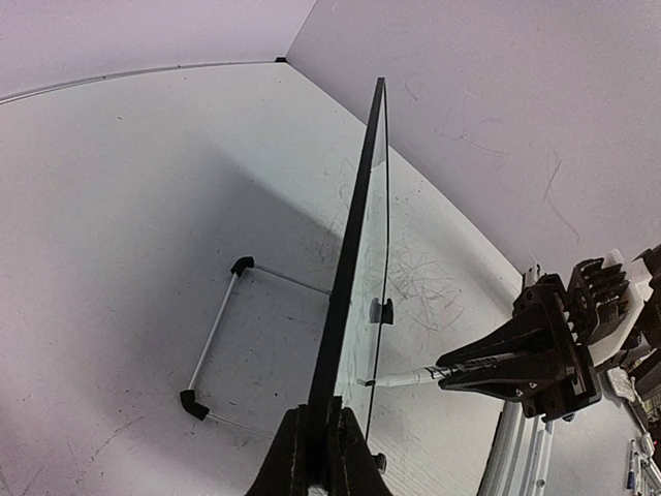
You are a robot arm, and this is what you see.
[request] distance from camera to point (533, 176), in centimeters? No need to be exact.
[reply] 60 centimeters
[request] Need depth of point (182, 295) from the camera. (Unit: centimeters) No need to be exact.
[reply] 29 centimeters
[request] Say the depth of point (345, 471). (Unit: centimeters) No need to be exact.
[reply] 6 centimeters
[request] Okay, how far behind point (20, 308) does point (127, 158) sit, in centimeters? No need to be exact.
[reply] 15 centimeters
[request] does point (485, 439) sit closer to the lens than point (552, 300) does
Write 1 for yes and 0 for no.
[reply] 0
